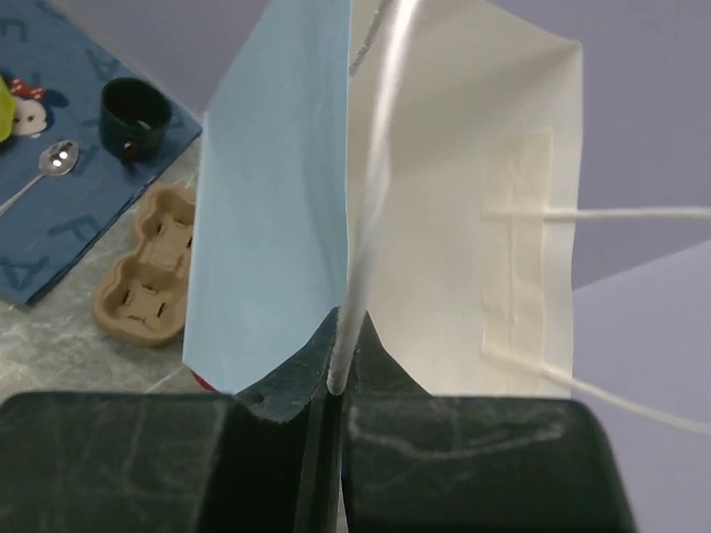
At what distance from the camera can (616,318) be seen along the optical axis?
613 mm

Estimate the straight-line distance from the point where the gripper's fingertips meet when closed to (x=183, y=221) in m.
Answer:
0.543

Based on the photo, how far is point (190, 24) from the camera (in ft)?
2.028

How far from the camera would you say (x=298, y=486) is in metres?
0.061

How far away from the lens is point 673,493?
1.417 feet

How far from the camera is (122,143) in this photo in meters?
0.604

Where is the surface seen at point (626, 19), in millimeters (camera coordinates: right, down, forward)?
(263, -246, 434)

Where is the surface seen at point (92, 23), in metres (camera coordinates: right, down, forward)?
(-0.424, -0.376, 0.676)

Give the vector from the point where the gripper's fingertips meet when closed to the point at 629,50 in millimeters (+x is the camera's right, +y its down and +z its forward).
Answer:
(283, -242, 303)

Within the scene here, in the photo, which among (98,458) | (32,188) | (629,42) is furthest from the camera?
(32,188)

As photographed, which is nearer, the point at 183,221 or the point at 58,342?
the point at 58,342

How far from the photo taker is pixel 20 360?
1.601 ft

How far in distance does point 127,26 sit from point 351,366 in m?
0.768

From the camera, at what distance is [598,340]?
2.020ft

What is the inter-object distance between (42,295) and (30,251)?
0.058 m

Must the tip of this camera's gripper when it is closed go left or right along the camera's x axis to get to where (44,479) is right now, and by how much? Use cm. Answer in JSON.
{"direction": "left", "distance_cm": 1.7}

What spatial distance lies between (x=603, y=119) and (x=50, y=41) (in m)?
0.782

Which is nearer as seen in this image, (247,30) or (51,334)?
(51,334)

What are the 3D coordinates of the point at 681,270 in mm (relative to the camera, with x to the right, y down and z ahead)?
(421, 8, 572)

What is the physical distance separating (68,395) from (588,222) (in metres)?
0.679

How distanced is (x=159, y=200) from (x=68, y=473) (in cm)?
62.1

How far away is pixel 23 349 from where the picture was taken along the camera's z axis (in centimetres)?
49.3

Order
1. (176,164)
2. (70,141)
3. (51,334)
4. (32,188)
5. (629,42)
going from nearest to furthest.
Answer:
(629,42), (51,334), (32,188), (70,141), (176,164)

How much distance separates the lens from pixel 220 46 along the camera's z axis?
62.5 centimetres

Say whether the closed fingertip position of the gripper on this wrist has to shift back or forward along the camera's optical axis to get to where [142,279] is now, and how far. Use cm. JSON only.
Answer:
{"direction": "forward", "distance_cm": 40.8}

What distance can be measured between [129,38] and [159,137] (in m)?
0.186

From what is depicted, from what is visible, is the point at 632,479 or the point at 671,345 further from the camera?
the point at 671,345
